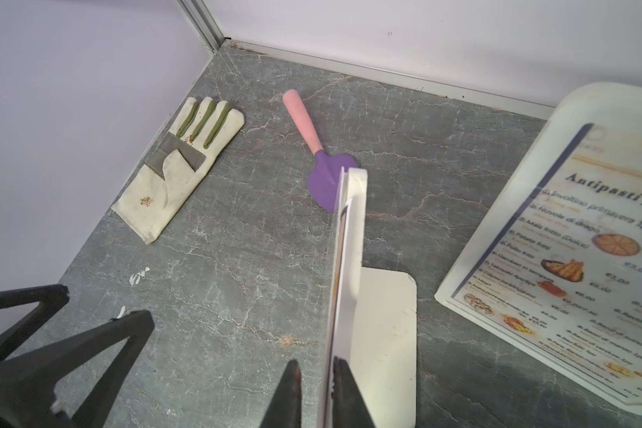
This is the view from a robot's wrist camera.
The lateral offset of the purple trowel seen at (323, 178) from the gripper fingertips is 0.011 meters right.
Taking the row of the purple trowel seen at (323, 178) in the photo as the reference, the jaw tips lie below it.
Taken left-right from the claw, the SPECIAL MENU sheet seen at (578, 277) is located 0.158 meters right.
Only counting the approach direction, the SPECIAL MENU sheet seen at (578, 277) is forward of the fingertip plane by 0.068 meters.
